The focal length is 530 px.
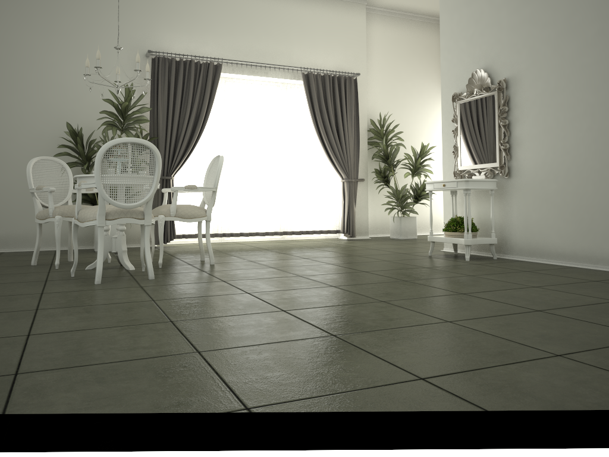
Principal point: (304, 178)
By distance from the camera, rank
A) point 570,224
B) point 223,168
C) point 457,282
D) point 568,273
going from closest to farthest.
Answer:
point 457,282
point 568,273
point 570,224
point 223,168

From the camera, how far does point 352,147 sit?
827 centimetres

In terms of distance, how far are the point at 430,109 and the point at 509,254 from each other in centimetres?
476

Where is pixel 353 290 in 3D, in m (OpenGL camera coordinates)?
(0.32, -0.73, -3.42)

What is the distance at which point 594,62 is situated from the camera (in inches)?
177

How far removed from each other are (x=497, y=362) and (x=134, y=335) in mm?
1485

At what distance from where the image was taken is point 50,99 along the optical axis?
6.78 metres

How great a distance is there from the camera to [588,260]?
4.51 meters

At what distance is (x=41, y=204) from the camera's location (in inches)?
201

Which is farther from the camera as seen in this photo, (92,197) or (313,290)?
(92,197)

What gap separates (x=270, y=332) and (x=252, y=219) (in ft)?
18.0

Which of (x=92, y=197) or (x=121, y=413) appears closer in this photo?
(x=121, y=413)

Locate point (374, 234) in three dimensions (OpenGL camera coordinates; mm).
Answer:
(1197, -957, -8995)

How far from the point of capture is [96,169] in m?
3.77

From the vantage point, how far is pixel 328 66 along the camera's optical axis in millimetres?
8448

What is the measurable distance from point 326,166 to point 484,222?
10.2ft

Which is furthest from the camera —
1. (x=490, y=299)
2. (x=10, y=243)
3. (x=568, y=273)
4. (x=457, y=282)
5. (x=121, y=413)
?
(x=10, y=243)

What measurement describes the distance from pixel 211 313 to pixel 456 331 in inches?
48.4

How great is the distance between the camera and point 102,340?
2.20 m

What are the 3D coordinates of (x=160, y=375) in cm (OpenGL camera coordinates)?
(-48, -65, -174)

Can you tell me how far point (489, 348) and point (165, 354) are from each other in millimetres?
1243

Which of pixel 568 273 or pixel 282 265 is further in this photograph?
pixel 282 265

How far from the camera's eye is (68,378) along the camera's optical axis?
1713 mm
